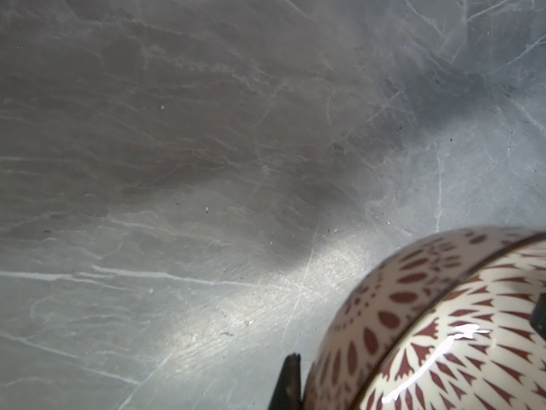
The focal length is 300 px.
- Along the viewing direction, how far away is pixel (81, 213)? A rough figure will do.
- 6 inches
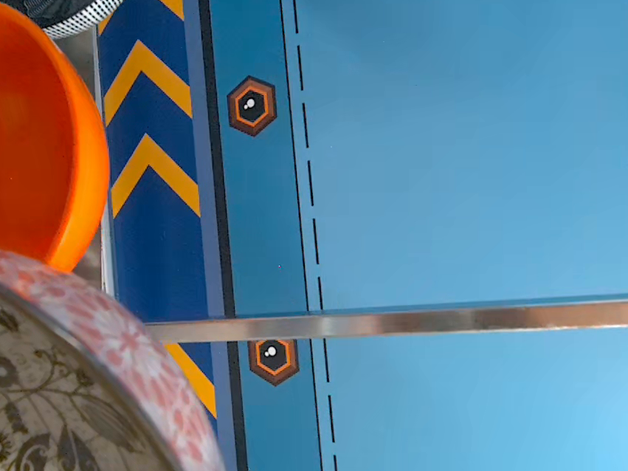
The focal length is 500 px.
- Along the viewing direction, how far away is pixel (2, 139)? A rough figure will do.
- 7 inches
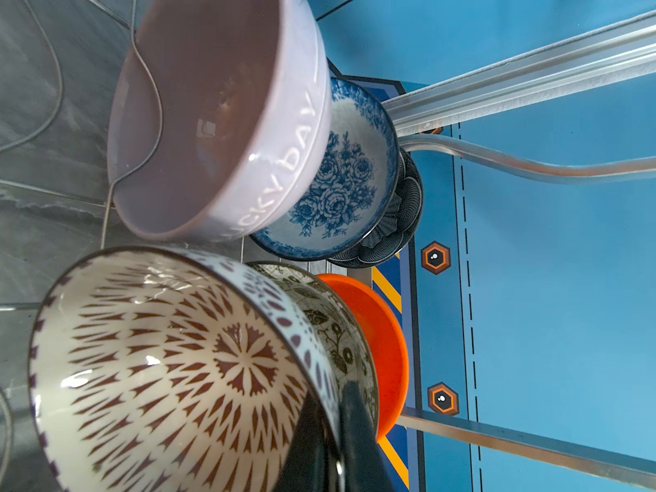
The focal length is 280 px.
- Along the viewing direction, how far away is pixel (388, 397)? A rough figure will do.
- 7 inches
